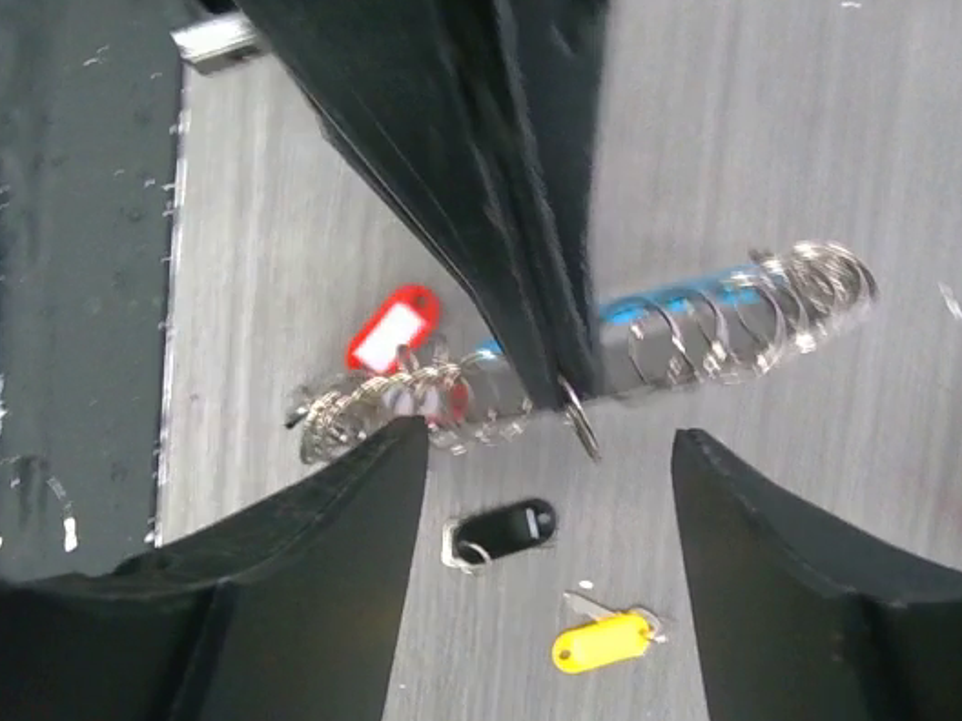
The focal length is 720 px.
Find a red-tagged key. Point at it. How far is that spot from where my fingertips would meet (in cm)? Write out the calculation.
Where the fingertips would meet: pixel (545, 440), depth ~ 14.9 cm
Red-tagged key: pixel (403, 319), depth ~ 29.9 cm
Forward = object depth - fingertip depth = 29.9 - 14.9 = 15.0 cm
Right of the fingertips ~ -6.2 cm
Down from the fingertips ~ -3.2 cm
Total distance = sqrt(forward**2 + right**2 + down**2) = sqrt(15.0**2 + (-6.2)**2 + (-3.2)**2) = 16.5 cm
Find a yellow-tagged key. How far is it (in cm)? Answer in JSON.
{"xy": [614, 638], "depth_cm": 34.7}
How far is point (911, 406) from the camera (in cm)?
37.5
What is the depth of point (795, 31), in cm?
33.2
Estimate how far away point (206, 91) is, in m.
0.28
